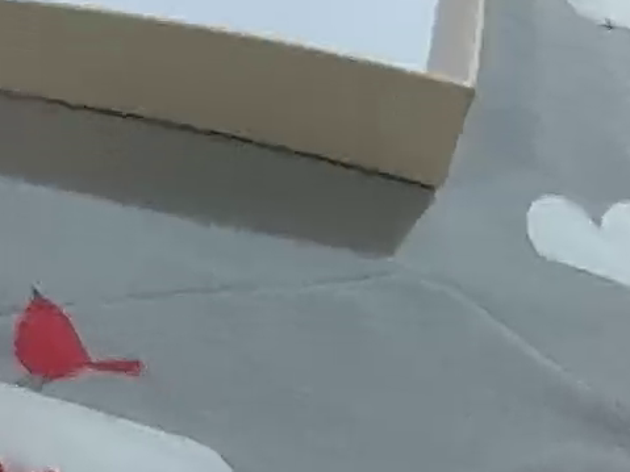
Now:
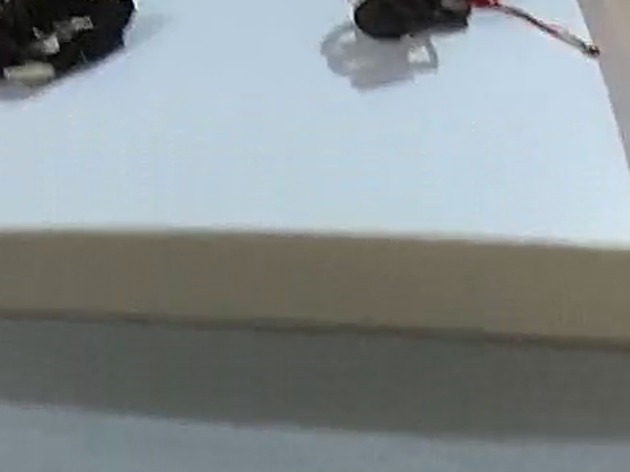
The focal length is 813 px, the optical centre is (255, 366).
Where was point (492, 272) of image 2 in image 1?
[229, 68]
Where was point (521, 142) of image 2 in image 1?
out of view
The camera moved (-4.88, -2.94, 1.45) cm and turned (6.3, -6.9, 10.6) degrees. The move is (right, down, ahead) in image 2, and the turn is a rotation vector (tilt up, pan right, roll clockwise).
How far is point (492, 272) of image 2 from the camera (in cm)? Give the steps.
Same point in image 1: (229, 68)
Lens distortion: too large to triangulate
Depth by eye ≈ 17.9 cm
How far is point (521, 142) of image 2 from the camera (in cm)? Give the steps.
Same point in image 1: out of view, so can't triangulate
Depth by eye ≈ 24.6 cm
